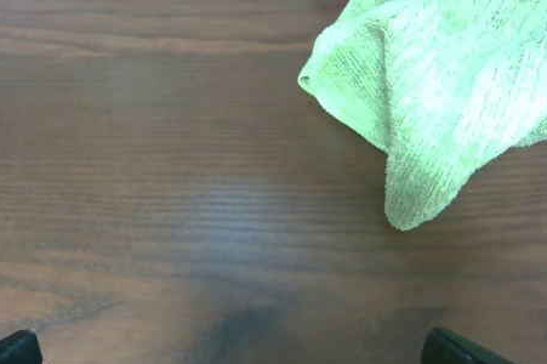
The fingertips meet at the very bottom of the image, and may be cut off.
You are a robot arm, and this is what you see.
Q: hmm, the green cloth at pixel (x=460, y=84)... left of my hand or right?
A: Right.
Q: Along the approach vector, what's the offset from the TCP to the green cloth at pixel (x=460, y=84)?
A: 5.0 inches.
